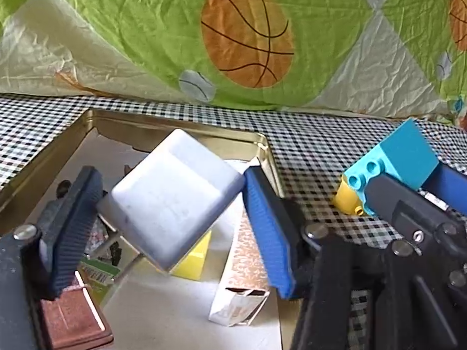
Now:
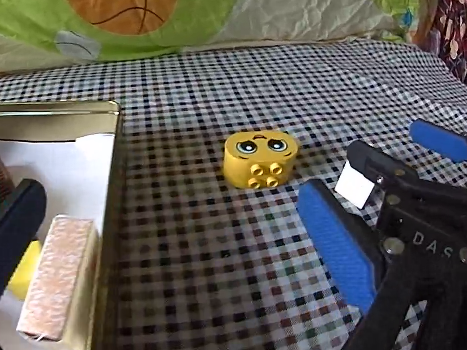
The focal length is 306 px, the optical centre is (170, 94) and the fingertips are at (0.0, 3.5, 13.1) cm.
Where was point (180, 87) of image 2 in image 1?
[286, 137]
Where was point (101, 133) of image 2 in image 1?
[239, 160]
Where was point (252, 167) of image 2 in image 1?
[360, 198]
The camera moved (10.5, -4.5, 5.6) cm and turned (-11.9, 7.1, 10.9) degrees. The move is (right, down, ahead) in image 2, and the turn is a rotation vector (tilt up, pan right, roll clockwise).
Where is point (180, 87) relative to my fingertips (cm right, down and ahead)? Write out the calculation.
In image 1: (286, 137)
Lens distortion: too large to triangulate
Depth by eye ≈ 38.5 cm
Right of the camera = (x - centre x) · depth / focal length = (180 - 170) · 38.5 / 306 = 1.3 cm
Down from the camera = (y - centre y) · depth / focal length = (87 - 94) · 38.5 / 306 = -0.9 cm
From the fingertips = (right, down, depth) - fingertips = (1.3, -0.9, 38.5) - (0.0, 3.5, 13.1) = (1.3, -4.4, 25.4) cm
Would the fingertips close on that exact spot? no
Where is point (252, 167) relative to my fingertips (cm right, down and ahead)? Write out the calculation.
In image 1: (360, 198)
Lens distortion: too large to triangulate
Depth by eye ≈ 22.6 cm
Right of the camera ≈ 6.4 cm
Down from the camera ≈ 5.7 cm
From the fingertips = (right, down, depth) - fingertips = (6.4, 5.7, 22.6) - (0.0, 3.5, 13.1) = (6.4, 2.2, 9.5) cm
Would the fingertips close on that exact spot? no
